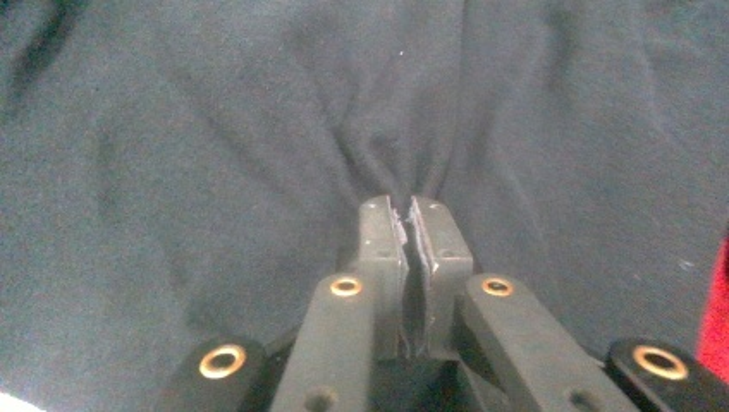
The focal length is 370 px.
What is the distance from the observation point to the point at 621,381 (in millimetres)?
55

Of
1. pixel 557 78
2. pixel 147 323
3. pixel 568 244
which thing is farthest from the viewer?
pixel 557 78

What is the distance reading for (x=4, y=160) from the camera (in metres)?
0.157

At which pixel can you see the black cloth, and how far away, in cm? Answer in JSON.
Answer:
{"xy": [214, 129], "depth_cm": 15.7}

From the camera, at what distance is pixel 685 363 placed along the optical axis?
0.182 ft

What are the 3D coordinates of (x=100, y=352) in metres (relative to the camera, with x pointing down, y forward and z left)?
(0.047, 0.117, 0.084)

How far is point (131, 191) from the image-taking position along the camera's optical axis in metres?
0.147

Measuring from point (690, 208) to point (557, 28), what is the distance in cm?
10.0

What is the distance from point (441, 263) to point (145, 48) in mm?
172

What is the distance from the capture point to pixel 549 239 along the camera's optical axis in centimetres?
14.5

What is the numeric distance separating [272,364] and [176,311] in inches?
3.17

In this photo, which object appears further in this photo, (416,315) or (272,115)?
(272,115)

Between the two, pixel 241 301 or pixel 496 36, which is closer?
pixel 241 301

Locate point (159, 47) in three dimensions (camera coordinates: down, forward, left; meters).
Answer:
(-0.073, 0.171, 0.095)

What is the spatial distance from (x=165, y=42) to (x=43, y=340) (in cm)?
13.1

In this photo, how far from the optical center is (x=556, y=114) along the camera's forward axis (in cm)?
16.8

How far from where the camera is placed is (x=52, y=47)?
17.2cm

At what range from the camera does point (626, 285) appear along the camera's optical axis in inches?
5.42
